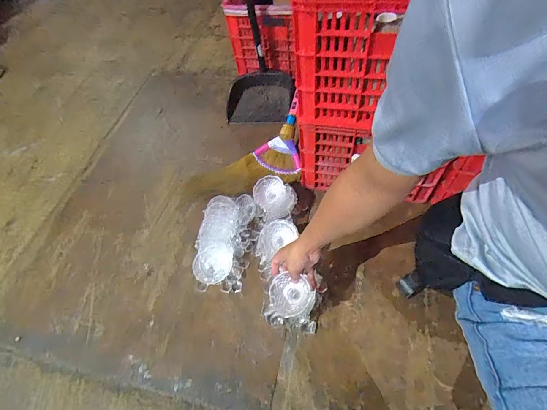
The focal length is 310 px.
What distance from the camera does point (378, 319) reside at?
2.647ft

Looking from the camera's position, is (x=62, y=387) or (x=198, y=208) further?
(x=198, y=208)

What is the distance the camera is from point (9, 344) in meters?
0.855

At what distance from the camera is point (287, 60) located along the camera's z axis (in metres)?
1.297

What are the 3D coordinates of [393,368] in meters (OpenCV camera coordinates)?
(0.286, 0.391, 0.751)

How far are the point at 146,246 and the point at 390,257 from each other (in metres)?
0.735

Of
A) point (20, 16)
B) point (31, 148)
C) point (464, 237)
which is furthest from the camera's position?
point (20, 16)

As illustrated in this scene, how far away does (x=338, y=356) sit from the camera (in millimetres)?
772

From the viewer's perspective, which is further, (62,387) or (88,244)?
(88,244)

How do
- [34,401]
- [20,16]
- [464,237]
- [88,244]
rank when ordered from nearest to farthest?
[464,237], [34,401], [88,244], [20,16]

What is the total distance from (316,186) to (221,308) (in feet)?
1.570

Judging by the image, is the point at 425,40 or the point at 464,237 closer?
the point at 425,40

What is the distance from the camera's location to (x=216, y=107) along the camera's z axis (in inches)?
54.67

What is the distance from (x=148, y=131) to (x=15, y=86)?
2.590 feet

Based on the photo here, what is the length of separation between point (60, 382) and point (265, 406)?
0.522 m

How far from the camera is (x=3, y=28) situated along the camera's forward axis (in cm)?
144.2

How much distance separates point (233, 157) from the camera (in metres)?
1.181

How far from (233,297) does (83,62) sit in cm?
144.2

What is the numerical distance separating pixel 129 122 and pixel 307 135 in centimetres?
76.6

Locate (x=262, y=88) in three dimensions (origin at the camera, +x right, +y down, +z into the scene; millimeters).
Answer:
(-47, -489, 1279)

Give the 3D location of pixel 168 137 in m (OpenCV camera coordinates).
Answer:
(-0.437, -0.283, 1.280)

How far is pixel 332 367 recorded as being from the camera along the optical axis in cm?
76.0

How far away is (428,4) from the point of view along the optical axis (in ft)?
0.624
